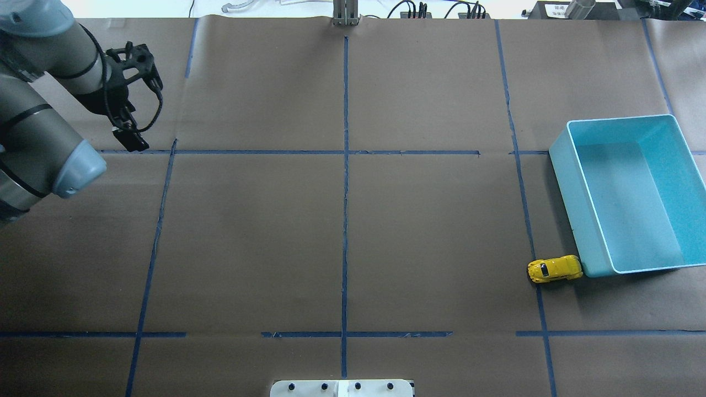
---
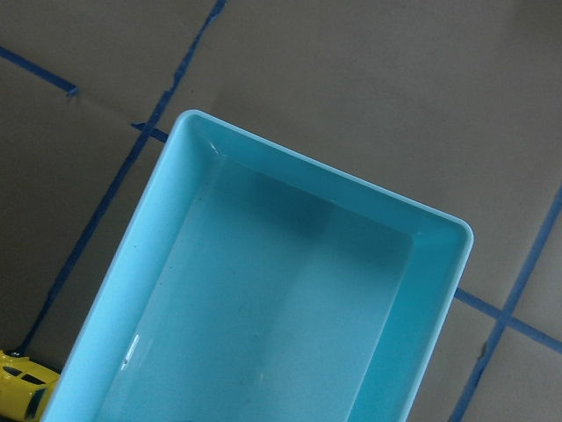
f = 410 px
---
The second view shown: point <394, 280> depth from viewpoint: 0.407 m.
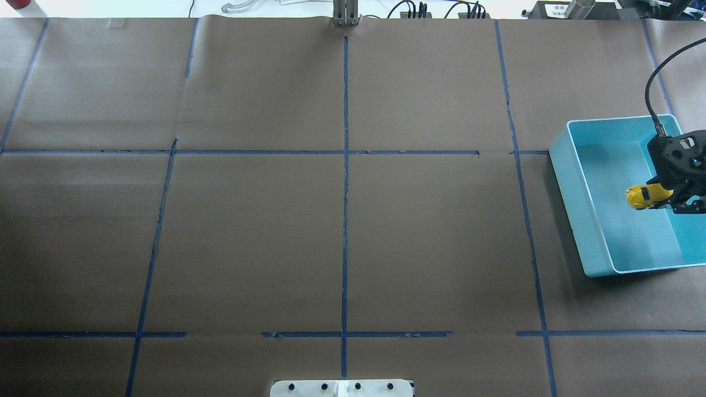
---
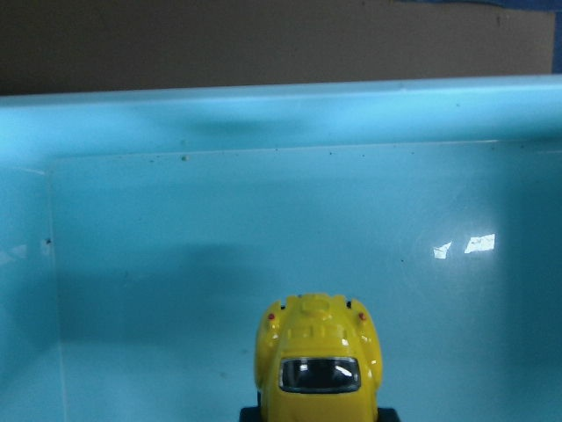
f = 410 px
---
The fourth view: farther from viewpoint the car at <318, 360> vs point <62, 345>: Point <62, 345>.
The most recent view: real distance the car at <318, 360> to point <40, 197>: 0.183 m.
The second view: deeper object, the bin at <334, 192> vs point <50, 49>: Point <50, 49>.
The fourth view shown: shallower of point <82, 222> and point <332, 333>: Point <332, 333>.
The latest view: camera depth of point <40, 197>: 0.224 m.
